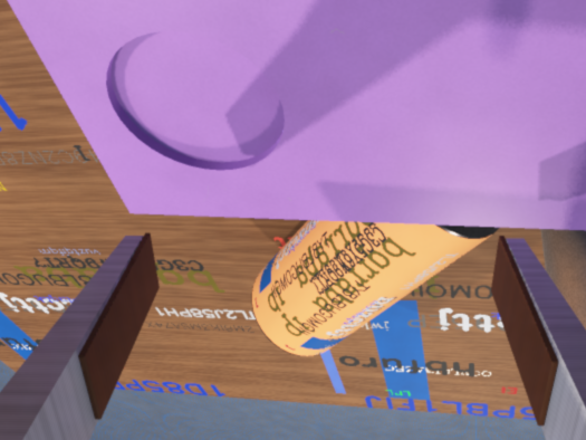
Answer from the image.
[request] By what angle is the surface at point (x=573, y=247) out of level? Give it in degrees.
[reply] 90
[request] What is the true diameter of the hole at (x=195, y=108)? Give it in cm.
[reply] 4.8
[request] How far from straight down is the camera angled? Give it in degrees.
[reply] 53
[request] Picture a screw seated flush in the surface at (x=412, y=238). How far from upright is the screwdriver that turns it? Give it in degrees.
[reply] 14
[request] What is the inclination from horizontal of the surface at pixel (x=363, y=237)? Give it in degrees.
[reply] 40
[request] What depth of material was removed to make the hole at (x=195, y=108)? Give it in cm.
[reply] 0.3
